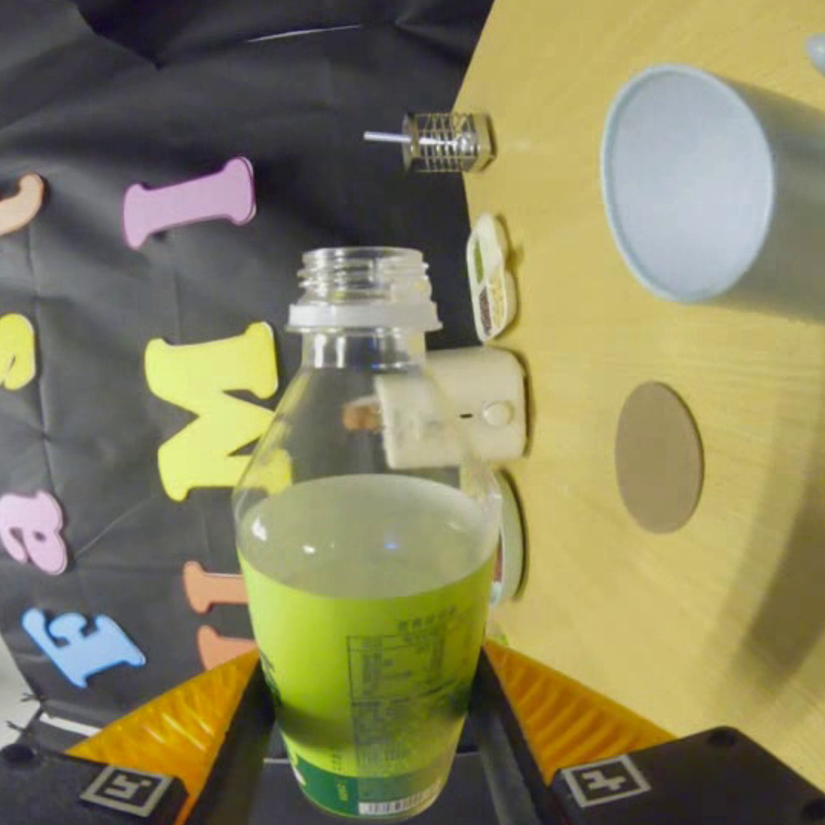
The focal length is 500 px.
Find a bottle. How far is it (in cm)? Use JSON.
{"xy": [368, 500], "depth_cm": 9.6}
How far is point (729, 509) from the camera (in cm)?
20.6
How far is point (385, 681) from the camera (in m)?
0.10
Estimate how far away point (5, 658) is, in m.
1.10
